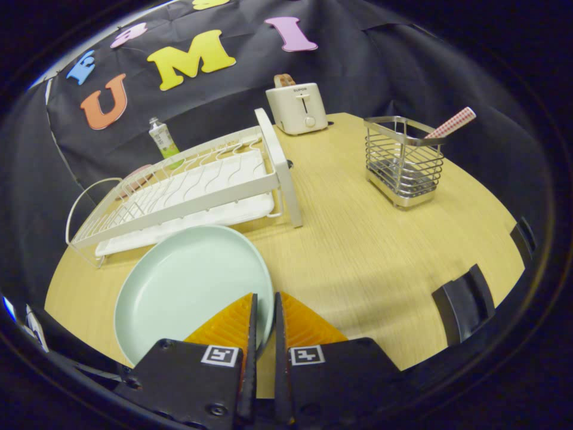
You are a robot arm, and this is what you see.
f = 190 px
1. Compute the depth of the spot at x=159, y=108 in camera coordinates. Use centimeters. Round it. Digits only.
55
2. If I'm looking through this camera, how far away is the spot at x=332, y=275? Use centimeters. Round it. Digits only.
16
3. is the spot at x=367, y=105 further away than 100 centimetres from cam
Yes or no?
no
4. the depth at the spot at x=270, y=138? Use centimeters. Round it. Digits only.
19
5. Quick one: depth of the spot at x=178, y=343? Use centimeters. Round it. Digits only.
6
